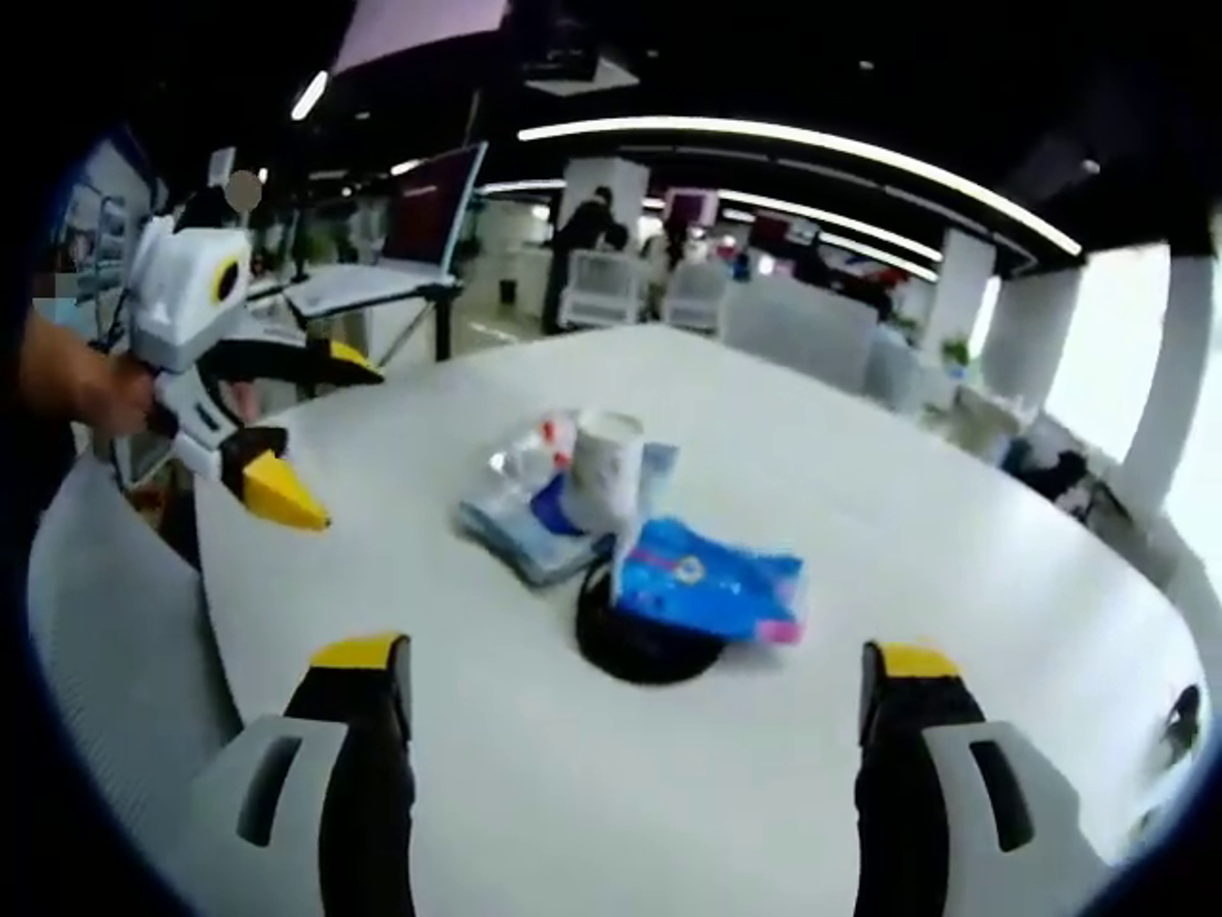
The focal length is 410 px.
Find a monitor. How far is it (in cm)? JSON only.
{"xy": [430, 199], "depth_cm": 55.4}
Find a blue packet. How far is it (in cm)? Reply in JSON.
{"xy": [690, 581], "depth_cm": 25.9}
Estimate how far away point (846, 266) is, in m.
4.439
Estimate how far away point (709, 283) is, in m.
2.827
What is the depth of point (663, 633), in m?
0.247
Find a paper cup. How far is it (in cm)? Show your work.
Pixel: (600, 491)
Opposite edges: (595, 532), (607, 413)
Size in the image = sqrt((607 - 595)^2 + (532 - 413)^2) = 120 px
Real size ≈ 9.6 cm
Distance = focal length * real size / size in the image = 410 * 9.6 / 120 = 32.8 cm
